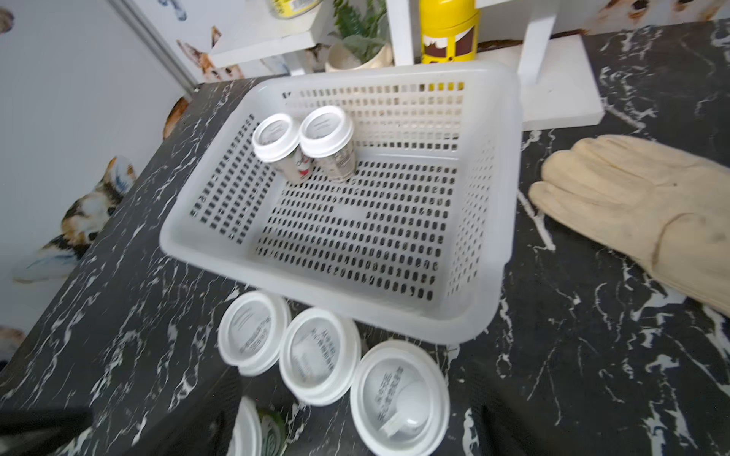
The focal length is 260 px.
Q: hey which is further back, pixel [633, 26] or pixel [557, 336]
A: pixel [633, 26]
Q: hey which is further back, pixel [437, 159] or pixel [145, 54]
A: pixel [145, 54]
Q: hey which is further back, pixel [607, 266] or pixel [326, 402]
A: pixel [607, 266]
Q: How far does pixel [162, 364] lie from the point of view of this shot (m)?
A: 0.337 m
Q: Can you estimate how far pixel [437, 159] is from pixel [162, 364] (m)?
A: 0.447 m
Q: What distance separates pixel [145, 54] from pixel [326, 402] (m)?
A: 0.857 m
